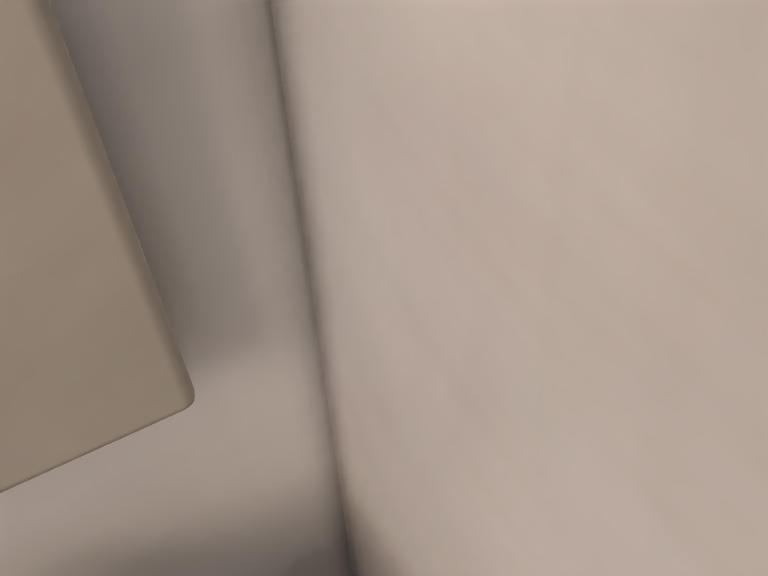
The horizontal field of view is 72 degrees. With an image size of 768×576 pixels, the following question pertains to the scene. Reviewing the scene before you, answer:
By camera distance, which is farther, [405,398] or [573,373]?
[405,398]

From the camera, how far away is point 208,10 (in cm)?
30.3

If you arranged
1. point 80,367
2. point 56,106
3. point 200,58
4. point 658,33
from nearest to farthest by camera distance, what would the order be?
1. point 658,33
2. point 56,106
3. point 80,367
4. point 200,58

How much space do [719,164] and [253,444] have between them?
47.7 centimetres

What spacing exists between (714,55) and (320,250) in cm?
30.5

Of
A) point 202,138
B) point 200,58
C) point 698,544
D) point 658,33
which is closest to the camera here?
point 658,33

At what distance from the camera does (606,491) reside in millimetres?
214

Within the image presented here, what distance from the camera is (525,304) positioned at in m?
0.21

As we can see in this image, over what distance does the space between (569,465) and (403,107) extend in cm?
17.4

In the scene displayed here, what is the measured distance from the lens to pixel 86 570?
1.577ft

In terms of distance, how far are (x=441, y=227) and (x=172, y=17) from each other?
0.642 ft

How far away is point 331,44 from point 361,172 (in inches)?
2.64

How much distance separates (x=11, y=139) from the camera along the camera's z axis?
21.2 cm

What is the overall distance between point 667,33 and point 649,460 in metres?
0.14

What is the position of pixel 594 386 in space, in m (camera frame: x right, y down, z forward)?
(0.079, 0.037, 0.198)

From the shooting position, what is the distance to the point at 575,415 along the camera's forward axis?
21.4 cm

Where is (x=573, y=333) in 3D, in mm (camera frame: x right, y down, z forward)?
(71, 17, 197)

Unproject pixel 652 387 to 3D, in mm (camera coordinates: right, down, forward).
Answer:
(89, 33, 175)

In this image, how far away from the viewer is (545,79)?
0.17 m

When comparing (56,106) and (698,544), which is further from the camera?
(56,106)

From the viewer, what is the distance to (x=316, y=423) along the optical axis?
556mm

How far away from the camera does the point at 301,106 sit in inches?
13.18
